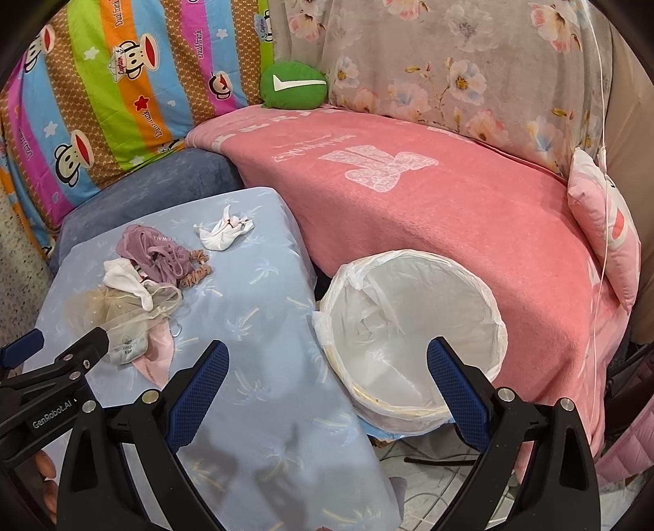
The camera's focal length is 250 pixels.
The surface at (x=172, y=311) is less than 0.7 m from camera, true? Yes
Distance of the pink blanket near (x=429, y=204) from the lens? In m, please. About 0.431 m.
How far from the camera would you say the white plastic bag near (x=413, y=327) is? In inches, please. Close to 18.2 in.
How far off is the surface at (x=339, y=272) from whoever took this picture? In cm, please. It's 34.6 cm away.
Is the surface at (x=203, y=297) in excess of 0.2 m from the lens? Yes
